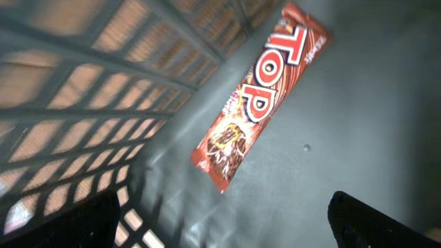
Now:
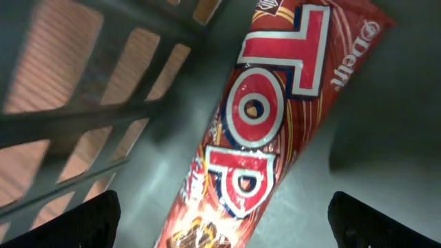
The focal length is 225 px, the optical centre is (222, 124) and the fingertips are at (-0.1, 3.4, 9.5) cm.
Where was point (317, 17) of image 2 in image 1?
[301, 31]
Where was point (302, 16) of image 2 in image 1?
[295, 30]
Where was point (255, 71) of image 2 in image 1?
[272, 50]
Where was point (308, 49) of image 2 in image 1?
[296, 44]
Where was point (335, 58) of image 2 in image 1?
[307, 49]
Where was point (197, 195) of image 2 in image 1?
[233, 110]
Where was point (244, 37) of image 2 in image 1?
[269, 35]
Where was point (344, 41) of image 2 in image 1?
[311, 43]
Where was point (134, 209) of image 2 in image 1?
[188, 124]
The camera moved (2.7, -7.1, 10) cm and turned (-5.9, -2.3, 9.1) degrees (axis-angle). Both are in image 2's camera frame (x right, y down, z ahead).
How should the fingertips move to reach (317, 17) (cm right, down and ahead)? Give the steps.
In image 1: (301, 31)
Lens distortion: small
With the camera's turn undone = (301, 31) rotated by (5.9, 2.3, -9.1) degrees = (297, -12)
Shift in y = -12 - 17 = -29 px
Pixels from centre = -12 - 124 = -136 px
Depth = (focal length · move down - pixels from centre · move ahead) / shift = (225 · (-7.1) - (-136) · 10) / (-29) = (-1597.5 - (-1360)) / (-29) = -237.5 / (-29) = 8.2 cm
Right of the camera = (x - centre x) · depth / focal length = (317 - 222) · 8.2 / 225 = 3.5 cm
Down from the camera = (y - centre y) · depth / focal length = (17 - 124) · 8.2 / 225 = -3.9 cm
Offset = (right, down, depth) - fingertips = (3.5, -3.9, 8.2) - (-0.1, 3.4, 9.5) = (3.6, -7.3, -1.3) cm
Would the fingertips close on that exact spot? no
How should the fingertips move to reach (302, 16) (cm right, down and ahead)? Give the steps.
In image 1: (295, 30)
Lens distortion: small
With the camera's turn undone = (295, 30) rotated by (5.9, 2.3, -9.1) degrees = (290, -12)
Shift in y = -12 - 16 = -28 px
Pixels from centre = -12 - 124 = -136 px
Depth = (focal length · move down - pixels from centre · move ahead) / shift = (225 · (-7.1) - (-136) · 10) / (-28) = (-1597.5 - (-1360)) / (-28) = -237.5 / (-28) = 8.5 cm
Right of the camera = (x - centre x) · depth / focal length = (302 - 222) · 8.5 / 225 = 3.0 cm
Down from the camera = (y - centre y) · depth / focal length = (16 - 124) · 8.5 / 225 = -4.1 cm
Offset = (right, down, depth) - fingertips = (3.0, -4.1, 8.5) - (-0.1, 3.4, 9.5) = (3.1, -7.5, -1.0) cm
Would the fingertips close on that exact spot? no
